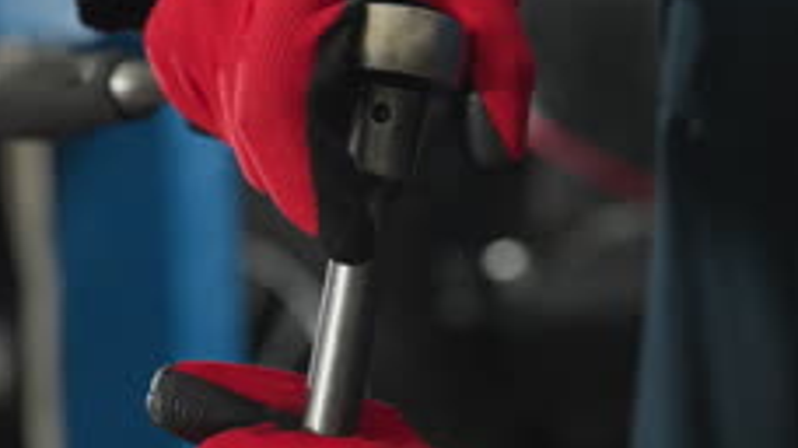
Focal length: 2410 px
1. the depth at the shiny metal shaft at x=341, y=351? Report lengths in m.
around 0.786 metres
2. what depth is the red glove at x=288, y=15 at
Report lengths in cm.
around 80.8 centimetres
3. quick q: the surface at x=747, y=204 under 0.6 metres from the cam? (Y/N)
N
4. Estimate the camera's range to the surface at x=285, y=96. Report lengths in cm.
around 79.5 centimetres
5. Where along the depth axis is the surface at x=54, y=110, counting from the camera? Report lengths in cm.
around 96.0 centimetres
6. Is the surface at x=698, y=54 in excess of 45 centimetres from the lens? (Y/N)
Y
